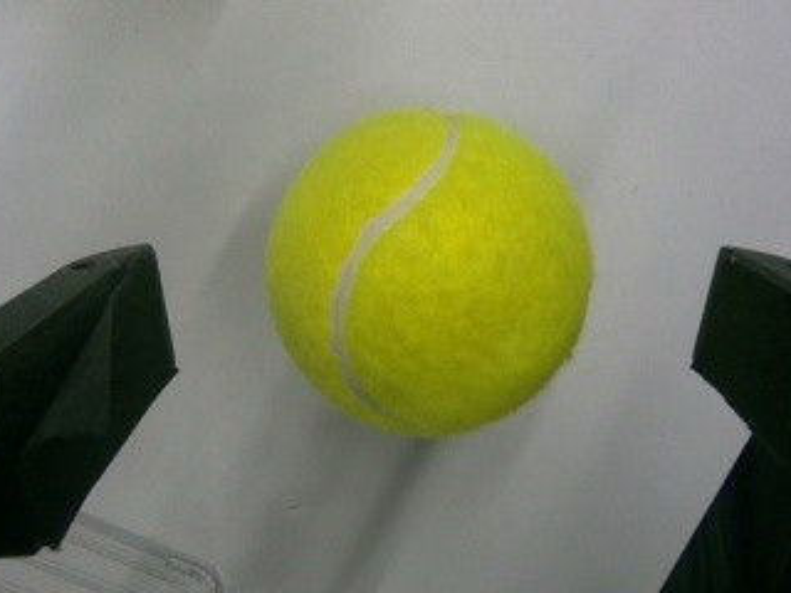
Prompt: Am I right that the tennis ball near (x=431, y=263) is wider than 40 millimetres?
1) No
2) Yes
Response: 2)

